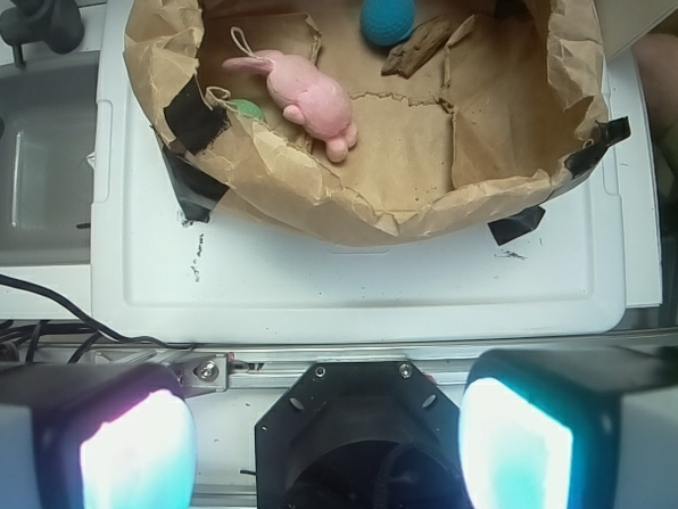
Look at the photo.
Find the depth of the surface at 557,251. Use m.
=> 0.290 metres.
What is the depth value of the grey sink at 24,193? Use m.
=> 0.286 metres.
In this picture, how far from the camera is the white lid at 354,284? Use m.
=> 0.282 metres.
Note to self: check how much farther the surface at 605,166 is from the camera than the surface at 551,38. Use m.
=> 0.095 metres.
For this image, is the surface at 164,278 less than 0.2 metres away from the camera?
=> No.
How far off is the surface at 446,269 from whoever took this picture? Use m.
=> 0.286 metres.
